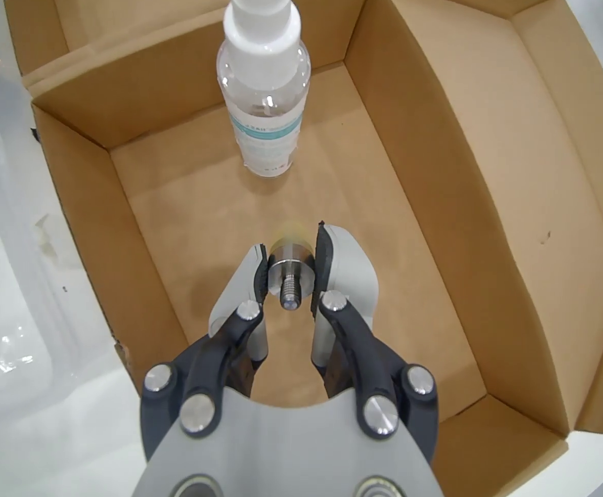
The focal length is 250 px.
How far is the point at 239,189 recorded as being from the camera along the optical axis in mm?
188

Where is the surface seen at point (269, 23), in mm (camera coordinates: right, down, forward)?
(-10, -70, 71)

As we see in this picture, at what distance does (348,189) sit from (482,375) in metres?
0.194

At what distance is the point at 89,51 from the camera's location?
12.1 cm

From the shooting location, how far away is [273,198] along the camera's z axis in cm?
19.0

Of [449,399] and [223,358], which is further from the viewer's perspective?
[449,399]

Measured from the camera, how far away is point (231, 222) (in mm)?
187

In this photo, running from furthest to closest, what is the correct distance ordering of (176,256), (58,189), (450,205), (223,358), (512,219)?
(176,256)
(450,205)
(512,219)
(58,189)
(223,358)

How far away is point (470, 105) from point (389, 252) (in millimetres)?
111

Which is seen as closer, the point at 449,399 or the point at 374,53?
the point at 374,53

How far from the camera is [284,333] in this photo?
18.7 cm

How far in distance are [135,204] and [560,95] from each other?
406 mm

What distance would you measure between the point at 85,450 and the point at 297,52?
0.295 meters

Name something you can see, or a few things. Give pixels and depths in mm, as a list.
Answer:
- threaded stud [288,279]: 113 mm
- white cap [263,36]: 75 mm

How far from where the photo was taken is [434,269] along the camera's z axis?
198 millimetres

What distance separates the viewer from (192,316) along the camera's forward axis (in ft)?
0.595

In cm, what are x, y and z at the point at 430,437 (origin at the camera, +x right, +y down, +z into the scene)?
(3.2, 4.7, 5.8)

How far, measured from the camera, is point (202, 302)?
7.18 inches
